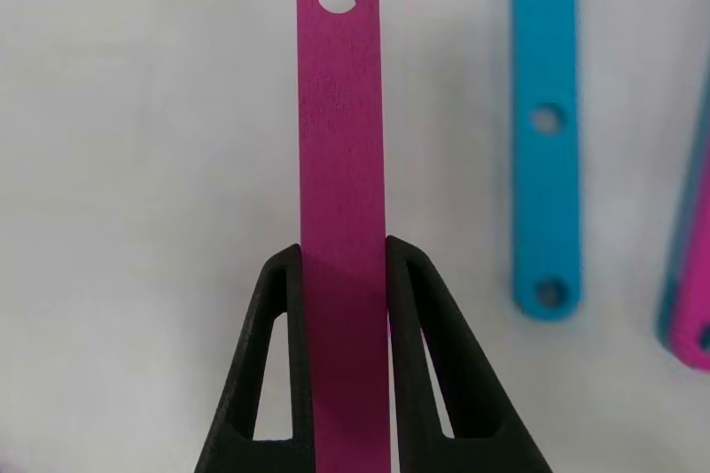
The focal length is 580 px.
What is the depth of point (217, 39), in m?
0.178
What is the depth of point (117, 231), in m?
0.175
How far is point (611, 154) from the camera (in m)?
0.171
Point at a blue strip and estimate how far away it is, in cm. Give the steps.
Pixel: (552, 57)
Opposite edges: (513, 140), (579, 140)
Size in pixels = 579 - 513 = 66 px
True size ~ 1.9 cm
Distance = focal length * true size / size in pixels = 580 * 1.9 / 66 = 16.7 cm
